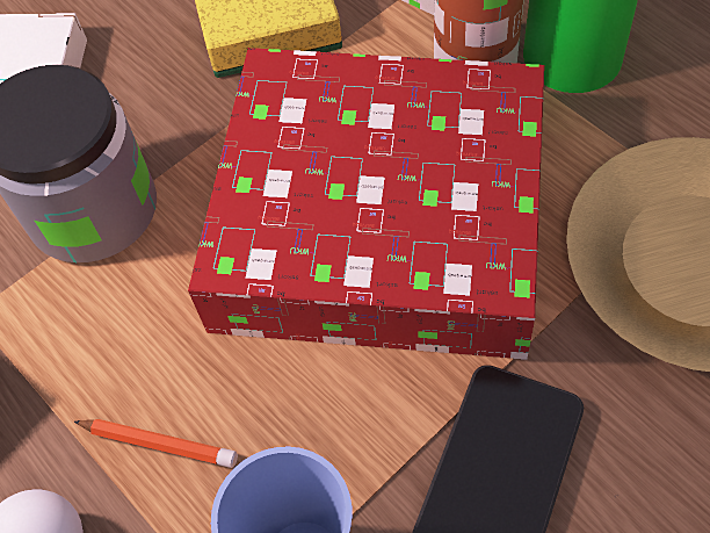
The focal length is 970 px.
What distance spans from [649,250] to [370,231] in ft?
0.604

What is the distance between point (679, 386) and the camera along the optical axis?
57.2 centimetres

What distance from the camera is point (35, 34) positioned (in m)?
0.713

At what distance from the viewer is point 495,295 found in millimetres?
545

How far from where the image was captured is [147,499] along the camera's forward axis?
559 millimetres

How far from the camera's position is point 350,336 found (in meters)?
0.587

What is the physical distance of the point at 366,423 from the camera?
0.572 m

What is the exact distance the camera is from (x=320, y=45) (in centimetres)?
71.3

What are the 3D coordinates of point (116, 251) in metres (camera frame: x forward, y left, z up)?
(0.636, 0.155, 0.010)

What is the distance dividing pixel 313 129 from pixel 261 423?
0.186 m

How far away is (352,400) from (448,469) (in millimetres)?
73

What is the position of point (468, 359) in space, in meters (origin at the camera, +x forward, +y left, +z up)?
(0.588, -0.069, -0.057)

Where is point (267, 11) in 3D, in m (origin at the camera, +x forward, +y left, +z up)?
(0.701, 0.063, 0.185)

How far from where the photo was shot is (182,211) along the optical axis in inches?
25.90

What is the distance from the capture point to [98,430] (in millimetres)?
573
